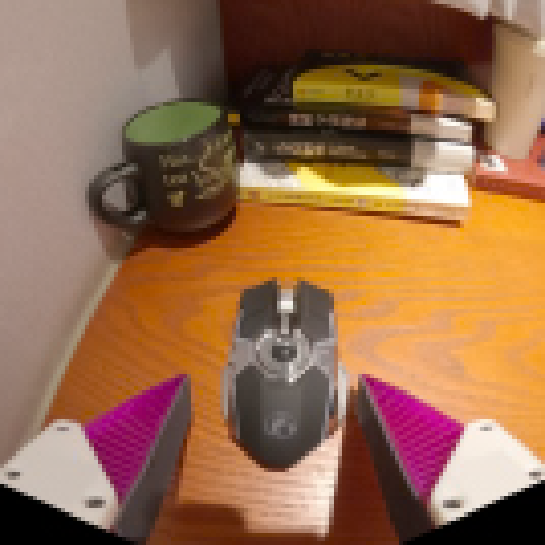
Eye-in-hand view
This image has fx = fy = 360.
The spot at [518, 50] is farther from the camera than the spot at [327, 437] by 45mm.
The segment joining the spot at [136, 95] and the spot at [71, 168] has a length of 102mm.
Going straight from the spot at [347, 266] to the spot at [355, 111] covers 147mm.
Weighing the spot at [404, 99] against the spot at [71, 168] for camera distance, the nearer is the spot at [71, 168].
The image puts the spot at [355, 111] at a depth of 301mm.
